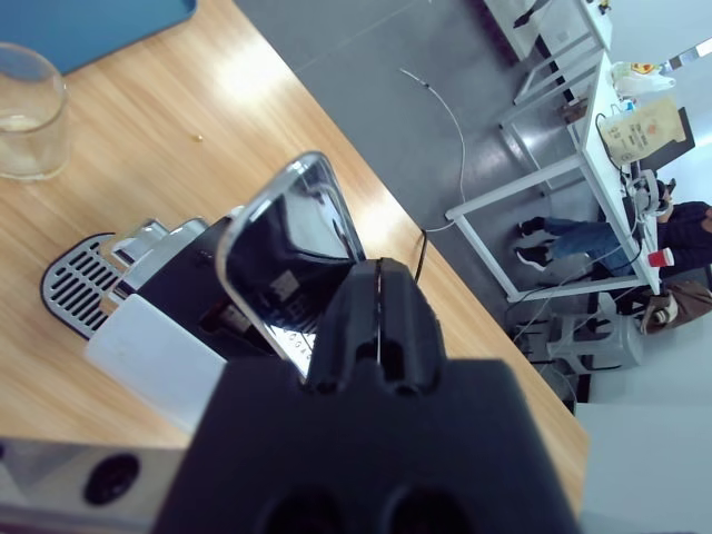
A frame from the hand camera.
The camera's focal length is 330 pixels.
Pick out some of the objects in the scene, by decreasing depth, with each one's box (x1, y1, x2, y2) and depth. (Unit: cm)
white table: [514, 0, 612, 106]; 231.2 cm
brown bag: [641, 281, 712, 334]; 209.8 cm
white plastic stool: [546, 315, 643, 375]; 204.7 cm
white plastic bag: [611, 62, 676, 97]; 191.5 cm
black computer monitor: [640, 107, 695, 171]; 147.7 cm
red paper cup: [649, 248, 674, 267]; 141.9 cm
white table: [446, 53, 660, 301]; 129.0 cm
clear glass cup: [0, 42, 69, 180]; 21.8 cm

